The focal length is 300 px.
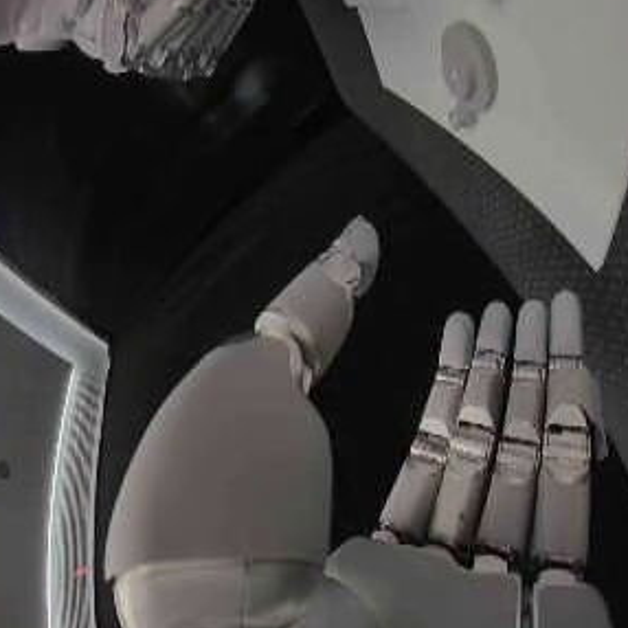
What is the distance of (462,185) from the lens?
340 mm

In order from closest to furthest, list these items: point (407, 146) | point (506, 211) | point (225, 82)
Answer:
1. point (506, 211)
2. point (407, 146)
3. point (225, 82)

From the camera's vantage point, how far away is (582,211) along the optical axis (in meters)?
0.149

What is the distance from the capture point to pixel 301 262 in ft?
4.099

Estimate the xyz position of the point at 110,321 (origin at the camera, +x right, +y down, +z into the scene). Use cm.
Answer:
(-144.4, -0.3, 189.5)

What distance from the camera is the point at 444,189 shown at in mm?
406

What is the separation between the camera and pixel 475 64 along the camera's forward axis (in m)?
0.177

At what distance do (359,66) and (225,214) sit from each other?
137.5 centimetres

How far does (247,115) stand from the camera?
1.333m

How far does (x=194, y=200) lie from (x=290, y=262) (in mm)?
704

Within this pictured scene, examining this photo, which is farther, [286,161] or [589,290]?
[286,161]

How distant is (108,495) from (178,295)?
3.420 feet

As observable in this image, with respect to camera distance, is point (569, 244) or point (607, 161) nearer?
point (607, 161)

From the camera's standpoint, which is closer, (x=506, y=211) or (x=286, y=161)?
(x=506, y=211)

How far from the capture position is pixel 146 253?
5.467 feet

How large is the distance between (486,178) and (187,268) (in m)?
1.793

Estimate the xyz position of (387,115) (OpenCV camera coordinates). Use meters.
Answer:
(0.117, -0.280, 0.476)

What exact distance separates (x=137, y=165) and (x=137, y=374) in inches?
37.98

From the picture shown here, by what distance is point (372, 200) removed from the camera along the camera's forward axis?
114.5 centimetres

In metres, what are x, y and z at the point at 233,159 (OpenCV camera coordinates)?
(-0.421, -0.642, 1.482)

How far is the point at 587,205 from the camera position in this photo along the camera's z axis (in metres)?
0.143

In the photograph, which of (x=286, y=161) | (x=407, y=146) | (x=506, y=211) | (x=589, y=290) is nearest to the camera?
(x=589, y=290)

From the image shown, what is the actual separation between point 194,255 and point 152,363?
1.867 feet
